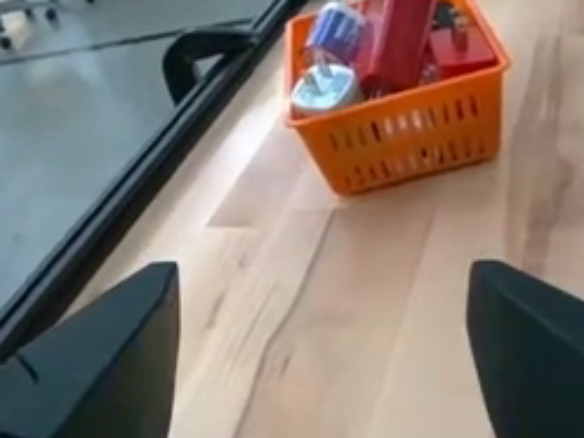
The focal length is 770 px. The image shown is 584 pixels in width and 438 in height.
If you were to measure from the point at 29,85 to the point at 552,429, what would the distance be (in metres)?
3.599

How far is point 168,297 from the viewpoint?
0.093 metres

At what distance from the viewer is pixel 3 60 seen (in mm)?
3849

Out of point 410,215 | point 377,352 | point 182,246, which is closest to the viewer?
point 377,352

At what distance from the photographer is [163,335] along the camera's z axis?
93 mm

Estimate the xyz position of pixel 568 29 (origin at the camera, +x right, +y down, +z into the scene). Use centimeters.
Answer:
(18.1, -12.4, 49.8)

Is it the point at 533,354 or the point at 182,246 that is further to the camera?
the point at 182,246

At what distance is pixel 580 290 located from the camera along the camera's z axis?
313mm

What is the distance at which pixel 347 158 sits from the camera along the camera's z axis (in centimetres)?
39.4

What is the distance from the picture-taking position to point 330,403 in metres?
0.305

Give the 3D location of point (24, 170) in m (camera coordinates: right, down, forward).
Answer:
(-0.952, -0.172, 2.669)

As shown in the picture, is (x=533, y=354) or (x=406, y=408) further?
(x=406, y=408)

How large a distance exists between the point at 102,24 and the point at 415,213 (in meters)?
3.707

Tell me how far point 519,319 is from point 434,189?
312 mm

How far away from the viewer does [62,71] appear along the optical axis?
3416 millimetres

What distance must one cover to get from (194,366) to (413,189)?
14.6 centimetres

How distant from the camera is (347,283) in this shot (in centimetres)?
35.9

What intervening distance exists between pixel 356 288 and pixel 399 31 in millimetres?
143

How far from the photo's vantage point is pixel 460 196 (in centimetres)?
38.6

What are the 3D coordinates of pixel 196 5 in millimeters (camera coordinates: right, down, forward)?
(-457, -1016, 3557)

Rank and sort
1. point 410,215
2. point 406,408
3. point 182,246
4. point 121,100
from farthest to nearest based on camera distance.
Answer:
1. point 121,100
2. point 182,246
3. point 410,215
4. point 406,408

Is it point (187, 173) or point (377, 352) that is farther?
point (187, 173)
